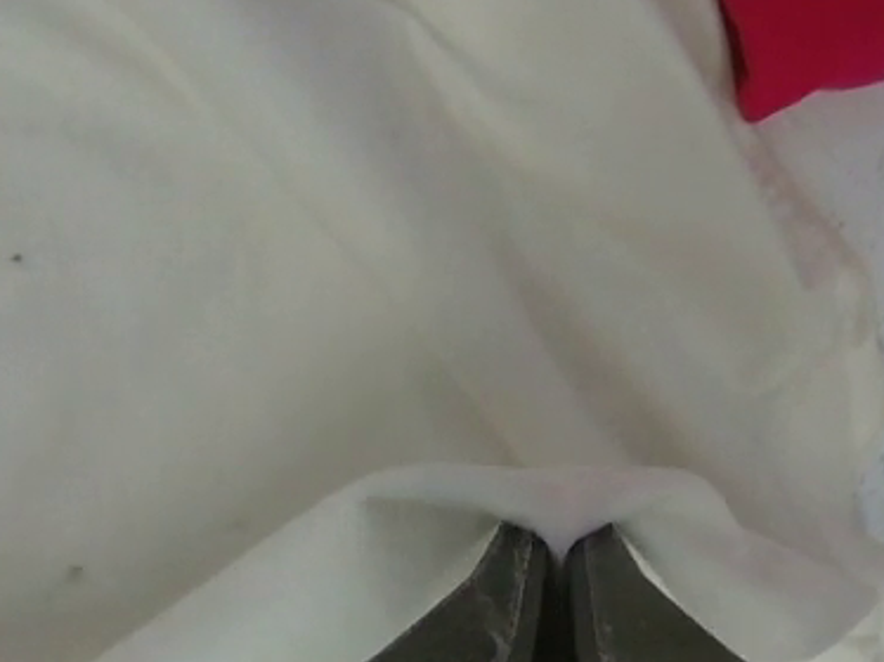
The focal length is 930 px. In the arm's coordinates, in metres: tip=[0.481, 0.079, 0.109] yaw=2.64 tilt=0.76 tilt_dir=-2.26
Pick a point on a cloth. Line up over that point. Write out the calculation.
Cloth: pixel (273, 166)
Where the gripper would land: (500, 432)
Error right in the image ~ -0.054 m
Error up in the image ~ 0.065 m
Image right, in the arm's axes = (cos(yaw), sin(yaw)) = (cos(2.64), sin(2.64)) = (-0.877, 0.481)
Image up, in the arm's axes = (-sin(yaw), cos(yaw)) = (-0.481, -0.877)
Move = error right * image right + error up * image up = -0.054 * (-0.877, 0.481) + 0.065 * (-0.481, -0.877) = (0.016, -0.083) m
Target = tip + move = (0.481, 0.079) + (0.016, -0.083) = (0.497, -0.004) m
Distance to move = sqrt(0.016**2 + (-0.083)**2) = 0.085 m
Lined up before moving (within 0.02 m)? 0.085 >= 0.02, so no
